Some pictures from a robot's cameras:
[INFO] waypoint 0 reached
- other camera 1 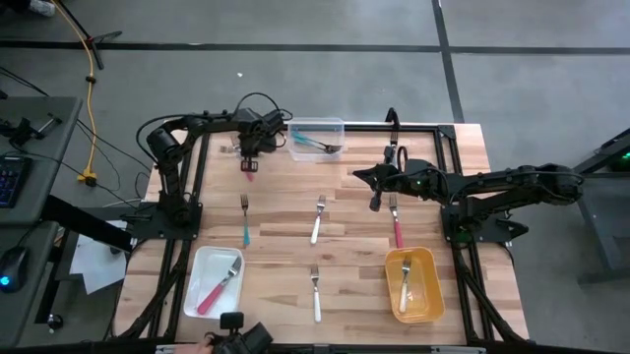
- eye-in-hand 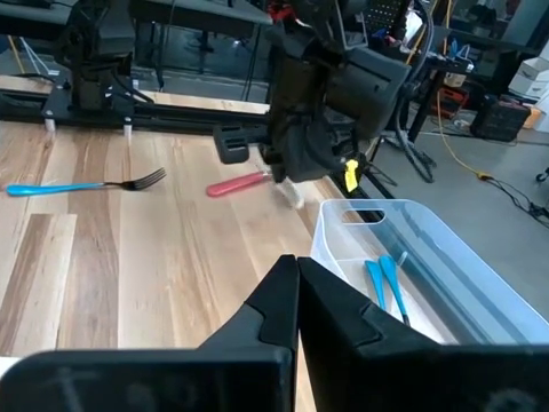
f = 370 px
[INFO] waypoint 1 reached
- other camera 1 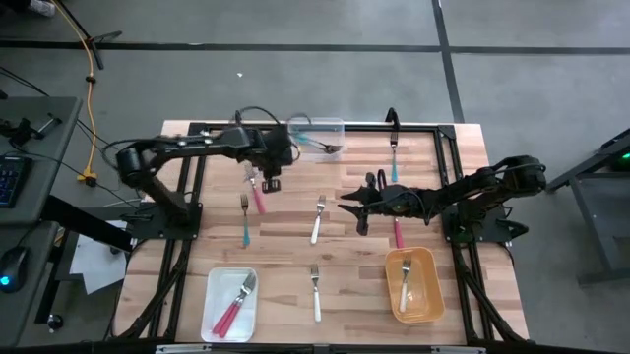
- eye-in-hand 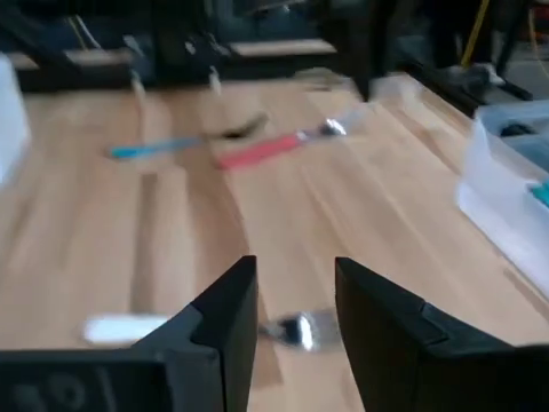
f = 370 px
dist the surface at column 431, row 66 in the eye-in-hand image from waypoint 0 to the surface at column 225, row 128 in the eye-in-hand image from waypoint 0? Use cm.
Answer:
268.6 cm.
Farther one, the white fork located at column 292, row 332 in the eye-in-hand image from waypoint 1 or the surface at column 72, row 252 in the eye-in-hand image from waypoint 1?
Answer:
The surface at column 72, row 252 in the eye-in-hand image from waypoint 1.
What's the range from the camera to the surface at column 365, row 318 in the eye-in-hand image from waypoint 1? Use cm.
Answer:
8.0 cm.
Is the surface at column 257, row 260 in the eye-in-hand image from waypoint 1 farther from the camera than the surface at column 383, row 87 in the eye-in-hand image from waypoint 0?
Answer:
No.
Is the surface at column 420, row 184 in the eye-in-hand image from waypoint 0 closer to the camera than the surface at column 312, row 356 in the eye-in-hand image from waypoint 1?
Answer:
No.
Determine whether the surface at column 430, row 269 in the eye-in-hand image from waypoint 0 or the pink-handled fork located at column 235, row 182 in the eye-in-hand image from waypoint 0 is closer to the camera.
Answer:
The surface at column 430, row 269 in the eye-in-hand image from waypoint 0.
